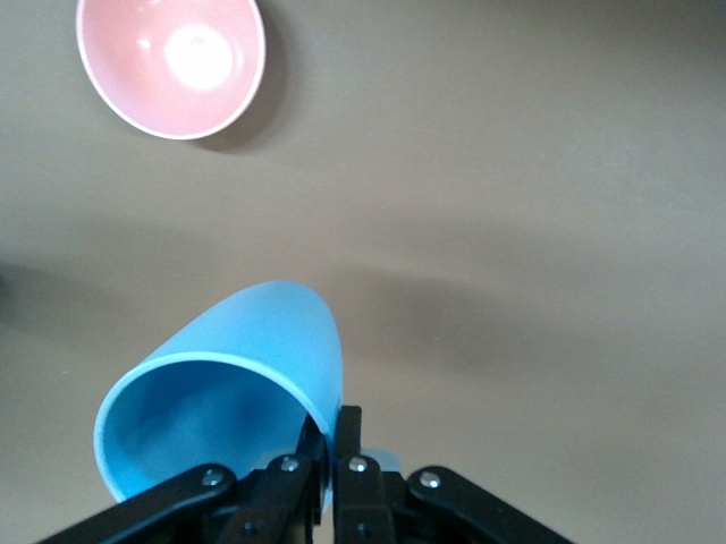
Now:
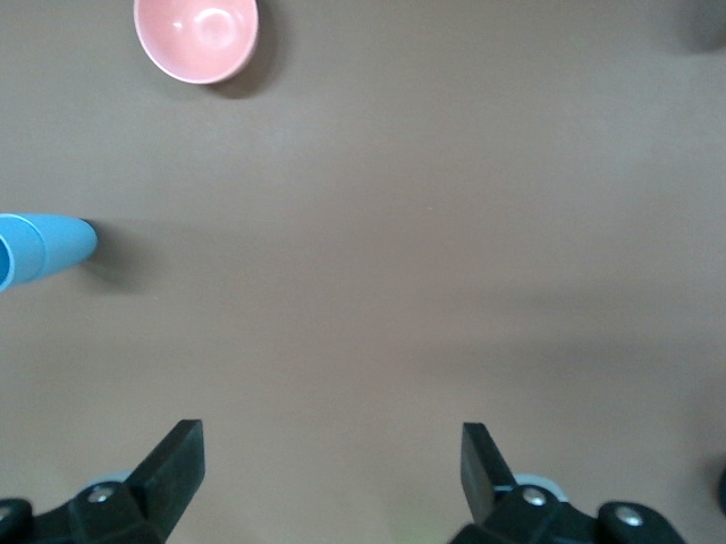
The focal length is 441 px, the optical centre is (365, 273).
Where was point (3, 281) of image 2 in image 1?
out of view
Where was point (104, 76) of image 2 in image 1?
[28, 82]
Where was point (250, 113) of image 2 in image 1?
[231, 177]
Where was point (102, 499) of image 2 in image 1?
on the gripper
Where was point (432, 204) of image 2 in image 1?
[444, 332]
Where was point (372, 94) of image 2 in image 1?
[399, 188]
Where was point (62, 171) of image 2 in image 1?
out of view
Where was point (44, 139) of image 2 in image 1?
out of view
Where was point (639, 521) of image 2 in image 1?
on the gripper
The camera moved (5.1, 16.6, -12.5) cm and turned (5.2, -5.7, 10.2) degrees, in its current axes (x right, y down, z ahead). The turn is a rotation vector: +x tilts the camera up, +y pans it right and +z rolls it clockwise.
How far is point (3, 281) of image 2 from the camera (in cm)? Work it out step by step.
Match in image 1: out of view, so can't triangulate
Depth: about 44.4 cm
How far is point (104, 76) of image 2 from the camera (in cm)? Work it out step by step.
Match in image 1: (28, 82)
Lens distortion: small
Corrected for the turn = (28, 82) rotated by (-5.2, 5.7, -10.2) degrees = (79, 191)
Disparity in y = 191 - 76 = 115 px
Pixels from centre = 191 - 273 = -82 px
Depth = (focal length * move down - pixels from centre * move ahead) / disparity = (441 * 16.6 - (-82) * (-12.5)) / 115 = (7320.6 - 1025) / 115 = 6295.6 / 115 = 54.7 cm
